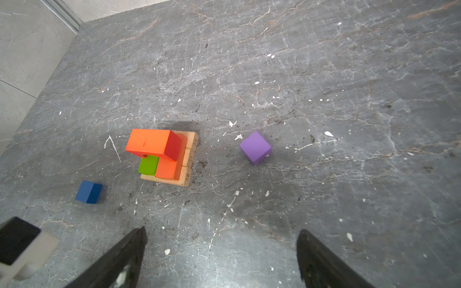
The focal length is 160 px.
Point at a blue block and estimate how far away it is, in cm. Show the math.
Position in the image: (88, 192)
Endpoints: (79, 188), (99, 195)
Span in the image = √((99 - 79)² + (195 - 188)²) = 21 px
Actual span ≈ 3.3 cm
Depth = focal length · actual span / span in the image = 160 · 3.3 / 21 = 25.1 cm
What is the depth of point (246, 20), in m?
0.31
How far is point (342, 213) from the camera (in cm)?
16.7
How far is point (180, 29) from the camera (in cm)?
36.5
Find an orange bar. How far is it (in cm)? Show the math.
Position in the image: (159, 143)
Endpoints: (128, 139), (182, 147)
Span in the image = √((182 - 128)² + (147 - 139)²) = 55 px
Actual span ≈ 6.9 cm
Depth = focal length · actual span / span in the image = 160 · 6.9 / 55 = 20.1 cm
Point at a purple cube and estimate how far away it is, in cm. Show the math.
Position in the image: (255, 146)
Endpoints: (247, 137), (263, 157)
Span in the image = √((263 - 247)² + (157 - 137)²) = 26 px
Actual span ≈ 3.1 cm
Depth = focal length · actual span / span in the image = 160 · 3.1 / 26 = 19.1 cm
